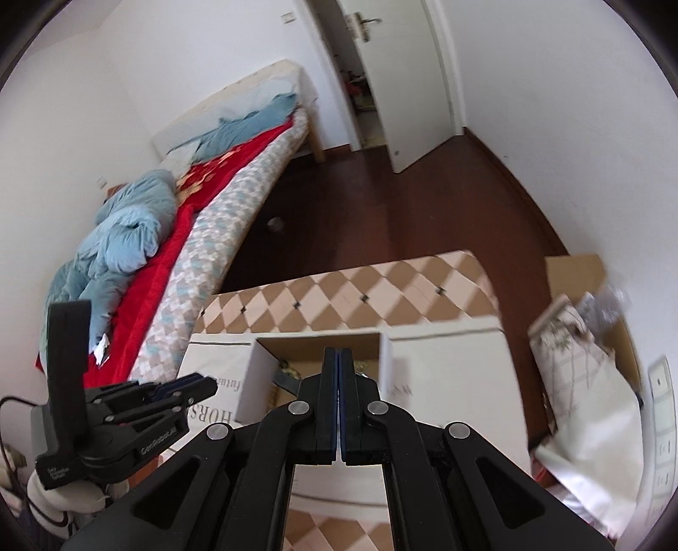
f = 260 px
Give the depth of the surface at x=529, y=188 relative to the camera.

949 millimeters

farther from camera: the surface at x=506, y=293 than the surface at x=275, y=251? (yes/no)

no

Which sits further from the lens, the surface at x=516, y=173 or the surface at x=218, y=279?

the surface at x=516, y=173

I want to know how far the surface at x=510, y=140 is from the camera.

990 millimeters

